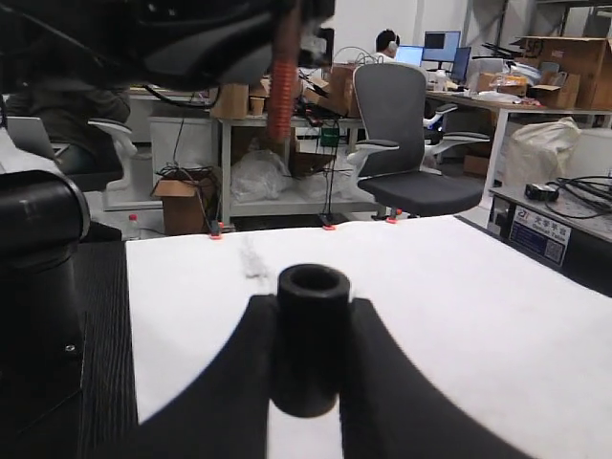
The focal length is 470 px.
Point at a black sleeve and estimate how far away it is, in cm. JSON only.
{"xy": [312, 329], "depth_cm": 10.9}
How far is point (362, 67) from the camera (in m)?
2.282
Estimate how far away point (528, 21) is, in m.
4.368
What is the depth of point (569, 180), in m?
0.928
